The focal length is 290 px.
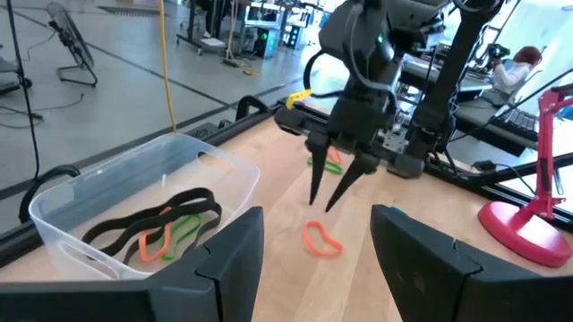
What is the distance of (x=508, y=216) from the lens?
1.805 feet

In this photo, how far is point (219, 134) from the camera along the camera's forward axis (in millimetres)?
554

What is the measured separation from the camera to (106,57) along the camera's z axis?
9.657 ft

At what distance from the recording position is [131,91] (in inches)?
96.37

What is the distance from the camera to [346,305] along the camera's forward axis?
1.068 feet

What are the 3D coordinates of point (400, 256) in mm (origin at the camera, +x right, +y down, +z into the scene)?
(32, 27, 83)

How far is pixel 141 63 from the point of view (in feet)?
10.00

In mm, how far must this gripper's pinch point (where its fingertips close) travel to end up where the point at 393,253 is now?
32

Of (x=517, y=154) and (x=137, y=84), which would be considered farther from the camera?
(x=137, y=84)

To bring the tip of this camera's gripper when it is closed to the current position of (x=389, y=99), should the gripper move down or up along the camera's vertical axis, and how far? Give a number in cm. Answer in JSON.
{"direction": "up", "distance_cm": 9.0}

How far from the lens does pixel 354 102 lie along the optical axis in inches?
12.30

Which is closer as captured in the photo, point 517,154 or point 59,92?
point 517,154

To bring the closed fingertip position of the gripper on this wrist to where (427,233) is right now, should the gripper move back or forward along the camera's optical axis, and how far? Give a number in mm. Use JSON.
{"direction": "back", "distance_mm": 31}

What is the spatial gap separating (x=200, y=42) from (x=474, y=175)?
391.4 centimetres

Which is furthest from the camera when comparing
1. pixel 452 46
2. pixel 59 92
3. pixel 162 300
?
pixel 59 92

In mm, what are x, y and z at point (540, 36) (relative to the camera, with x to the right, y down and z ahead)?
(3402, -1726, 3880)

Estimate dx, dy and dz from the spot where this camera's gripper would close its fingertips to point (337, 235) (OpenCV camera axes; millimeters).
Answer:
(61, 85, 310)

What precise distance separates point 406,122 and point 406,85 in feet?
1.76

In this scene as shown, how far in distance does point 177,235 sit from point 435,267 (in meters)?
0.32

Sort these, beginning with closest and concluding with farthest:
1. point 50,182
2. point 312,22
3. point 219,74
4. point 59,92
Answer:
point 50,182 → point 59,92 → point 219,74 → point 312,22

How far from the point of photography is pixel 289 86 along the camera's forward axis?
11.974ft

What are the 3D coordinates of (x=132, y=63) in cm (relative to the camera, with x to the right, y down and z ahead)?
(-161.1, -103.3, 297.3)

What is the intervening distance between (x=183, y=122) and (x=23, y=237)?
6.784 ft

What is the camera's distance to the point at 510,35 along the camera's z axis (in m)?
4.05

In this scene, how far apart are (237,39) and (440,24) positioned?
4130mm

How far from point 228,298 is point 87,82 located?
9.548 ft
